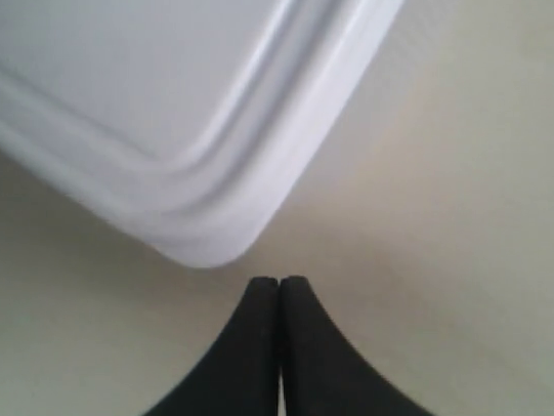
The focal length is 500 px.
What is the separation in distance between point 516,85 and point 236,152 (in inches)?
3.15

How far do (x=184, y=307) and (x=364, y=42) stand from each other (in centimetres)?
10.2

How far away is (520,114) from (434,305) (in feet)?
0.171

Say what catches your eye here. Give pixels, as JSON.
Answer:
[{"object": "container", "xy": [143, 81]}]

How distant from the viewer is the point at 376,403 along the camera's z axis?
0.071 metres

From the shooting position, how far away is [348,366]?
0.081 m

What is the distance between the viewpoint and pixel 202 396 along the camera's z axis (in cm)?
7.2

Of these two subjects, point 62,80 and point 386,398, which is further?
point 62,80

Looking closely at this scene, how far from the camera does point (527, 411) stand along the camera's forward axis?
124 millimetres

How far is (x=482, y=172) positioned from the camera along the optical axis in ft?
0.412

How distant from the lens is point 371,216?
139 millimetres

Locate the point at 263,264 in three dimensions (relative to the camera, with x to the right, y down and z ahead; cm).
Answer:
(-0.4, 1.7, 15.6)

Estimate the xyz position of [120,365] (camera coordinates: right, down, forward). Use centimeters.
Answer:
(-5.6, 5.6, 18.5)

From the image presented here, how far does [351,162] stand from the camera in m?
0.141

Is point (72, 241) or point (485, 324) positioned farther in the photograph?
point (72, 241)

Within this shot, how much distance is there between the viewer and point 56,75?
0.630 ft

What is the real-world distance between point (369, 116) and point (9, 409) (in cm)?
19.0

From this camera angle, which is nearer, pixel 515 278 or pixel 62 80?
pixel 515 278
